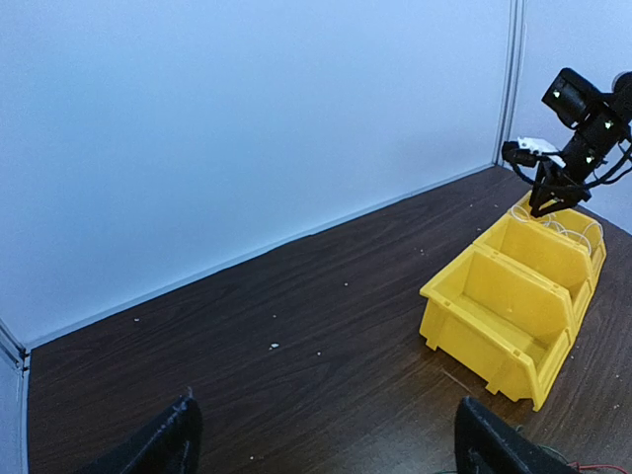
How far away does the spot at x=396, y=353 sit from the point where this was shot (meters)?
0.369m or so.

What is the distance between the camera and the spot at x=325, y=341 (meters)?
Roughly 0.388m.

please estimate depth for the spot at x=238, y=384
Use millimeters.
Looks like 342mm.

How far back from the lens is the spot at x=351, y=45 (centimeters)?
The depth is 46.1cm.

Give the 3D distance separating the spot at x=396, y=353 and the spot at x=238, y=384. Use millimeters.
Just about 185mm.

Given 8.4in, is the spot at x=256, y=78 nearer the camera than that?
Nope.

